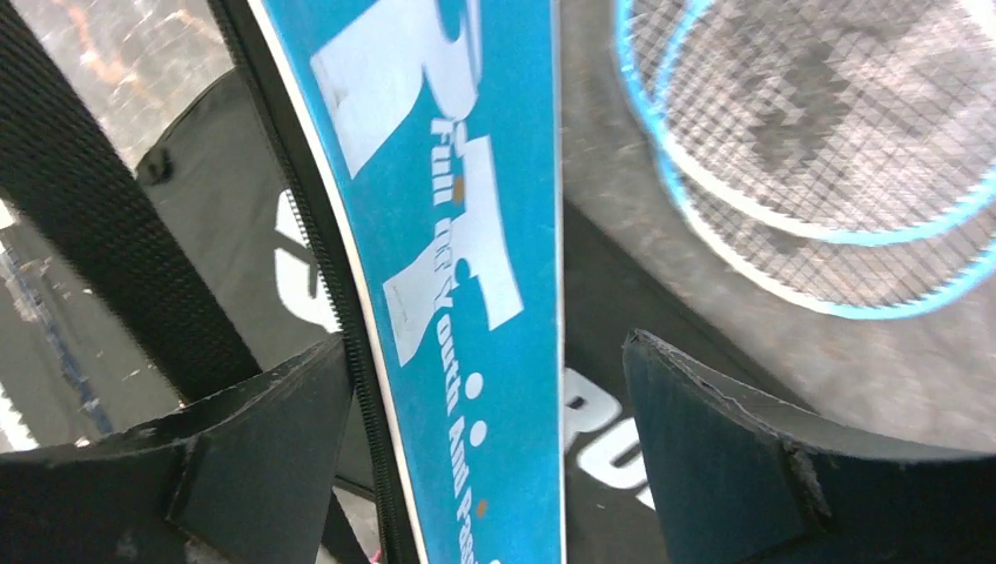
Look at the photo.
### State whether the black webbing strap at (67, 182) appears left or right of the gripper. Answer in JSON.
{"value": "left"}

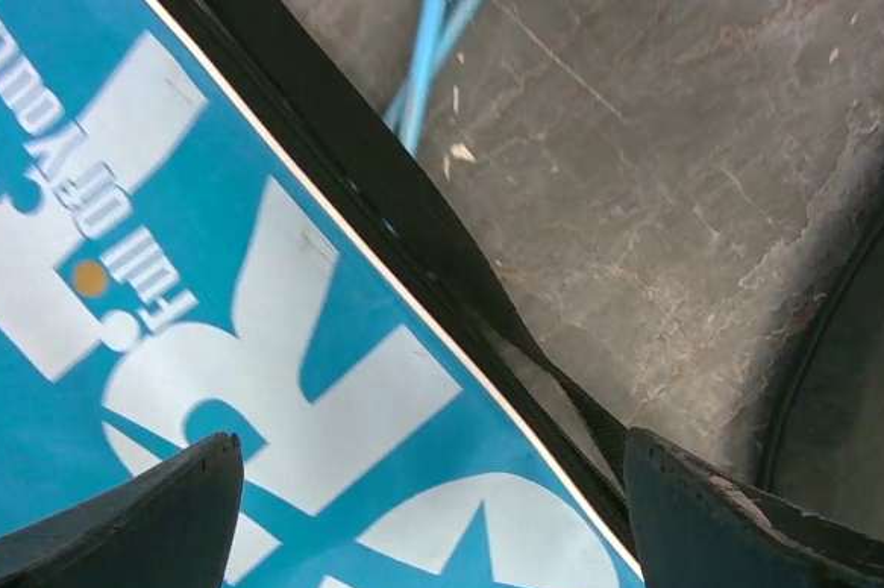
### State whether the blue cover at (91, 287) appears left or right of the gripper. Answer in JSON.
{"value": "left"}

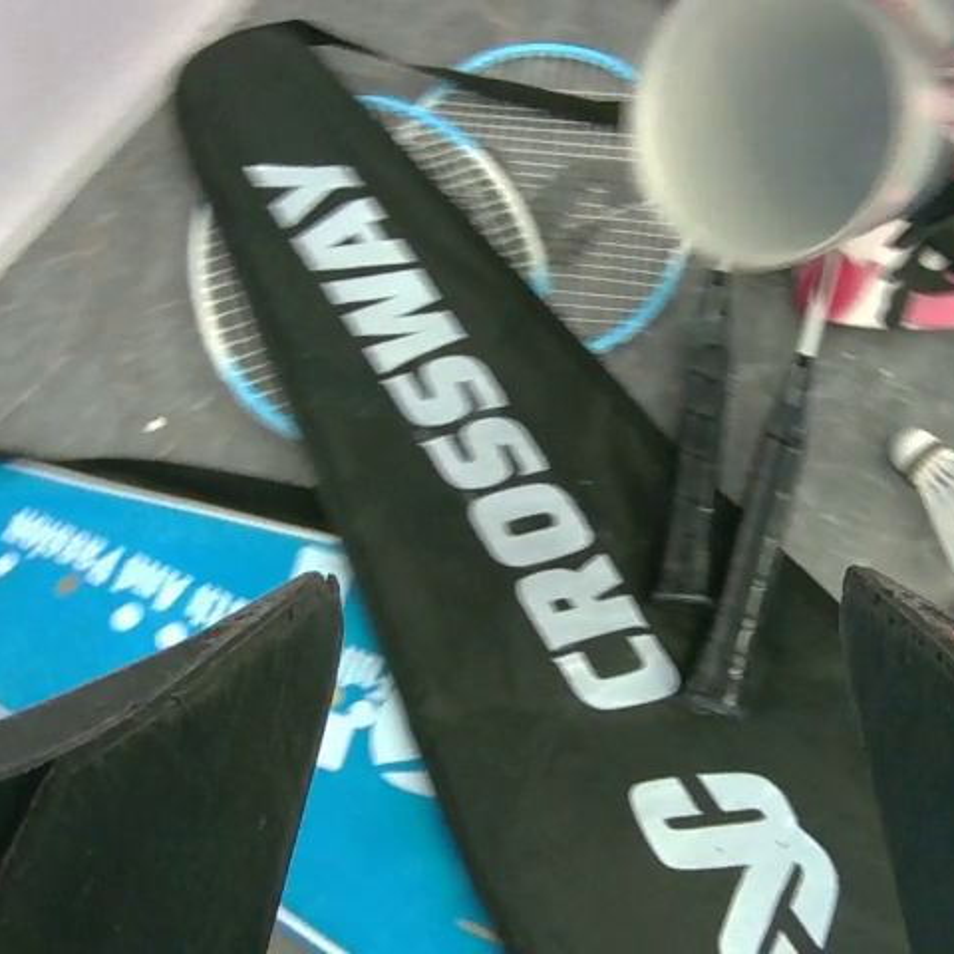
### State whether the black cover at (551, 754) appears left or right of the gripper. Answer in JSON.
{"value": "left"}

